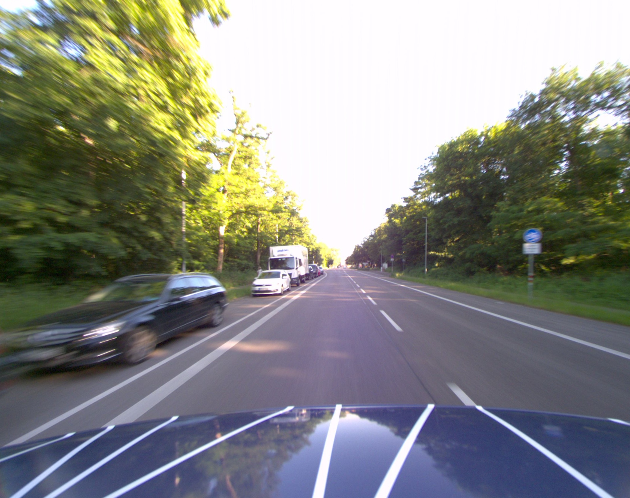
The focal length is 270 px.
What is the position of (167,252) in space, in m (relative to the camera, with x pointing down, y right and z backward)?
(0.30, -8.99, -17.80)

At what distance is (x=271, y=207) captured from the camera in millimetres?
25780

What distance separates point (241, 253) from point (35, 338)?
31.5m

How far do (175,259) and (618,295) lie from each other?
2218 cm

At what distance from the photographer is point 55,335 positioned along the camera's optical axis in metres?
4.19

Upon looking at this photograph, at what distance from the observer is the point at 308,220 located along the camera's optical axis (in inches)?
2708

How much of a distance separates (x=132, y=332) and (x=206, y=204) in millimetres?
17230

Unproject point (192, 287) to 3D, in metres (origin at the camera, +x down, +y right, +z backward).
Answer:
(0.94, -2.92, -6.83)

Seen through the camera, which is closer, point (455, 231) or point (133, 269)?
point (133, 269)

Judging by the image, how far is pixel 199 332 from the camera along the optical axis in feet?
24.4

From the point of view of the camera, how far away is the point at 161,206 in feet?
44.8

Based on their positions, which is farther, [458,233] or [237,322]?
[458,233]

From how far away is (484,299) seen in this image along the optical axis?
13.1 meters

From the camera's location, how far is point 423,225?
1708 inches

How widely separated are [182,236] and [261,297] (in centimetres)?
618

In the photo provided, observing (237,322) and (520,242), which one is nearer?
(237,322)

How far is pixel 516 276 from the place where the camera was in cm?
2024

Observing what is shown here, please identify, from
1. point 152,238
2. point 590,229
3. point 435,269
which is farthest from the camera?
point 435,269

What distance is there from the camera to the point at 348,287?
19.5 m

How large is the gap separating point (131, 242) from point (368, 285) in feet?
50.3

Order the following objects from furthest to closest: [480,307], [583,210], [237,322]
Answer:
[583,210], [480,307], [237,322]

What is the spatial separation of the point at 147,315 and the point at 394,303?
30.3 feet

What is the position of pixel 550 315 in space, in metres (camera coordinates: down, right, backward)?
(2.39, 8.58, -9.02)
